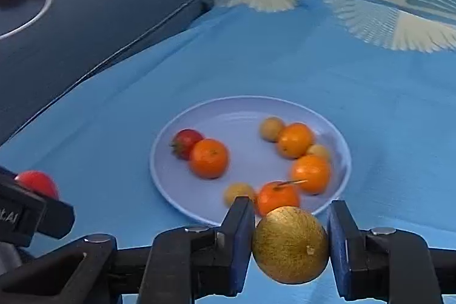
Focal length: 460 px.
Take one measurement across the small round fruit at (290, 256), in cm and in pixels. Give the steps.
True size ≈ 2.3 cm
Endpoints: (290, 206), (290, 284)
Apparent size = 284 - 206 = 78 px
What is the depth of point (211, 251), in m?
0.099
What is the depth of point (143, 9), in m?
0.614
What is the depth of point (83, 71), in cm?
51.6
